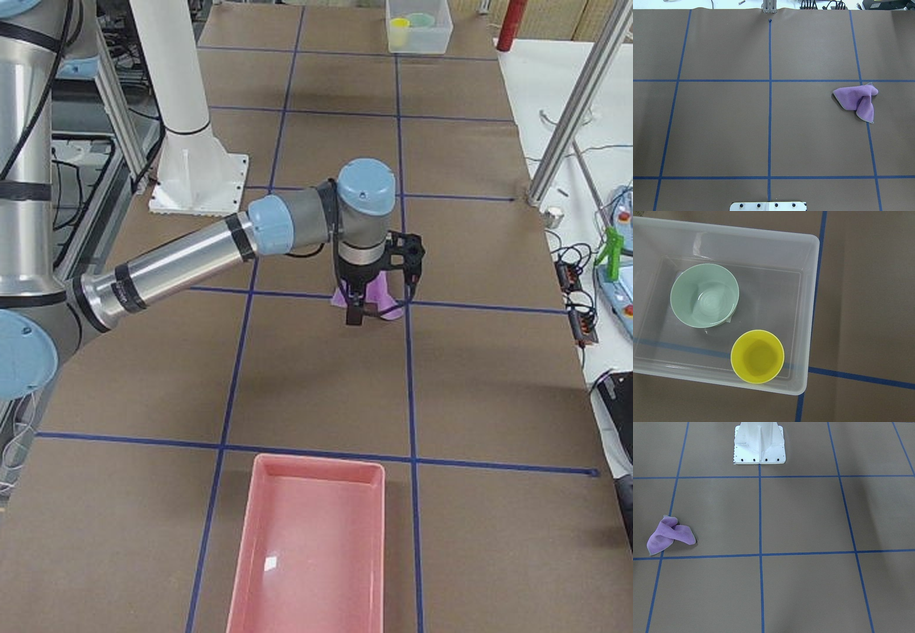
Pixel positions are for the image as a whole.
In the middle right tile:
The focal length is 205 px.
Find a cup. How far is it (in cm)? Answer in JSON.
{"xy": [758, 357], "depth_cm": 37.0}
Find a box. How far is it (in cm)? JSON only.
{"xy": [743, 237], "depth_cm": 34.4}
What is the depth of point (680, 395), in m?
0.357
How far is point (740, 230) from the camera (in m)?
0.329
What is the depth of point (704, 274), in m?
0.389
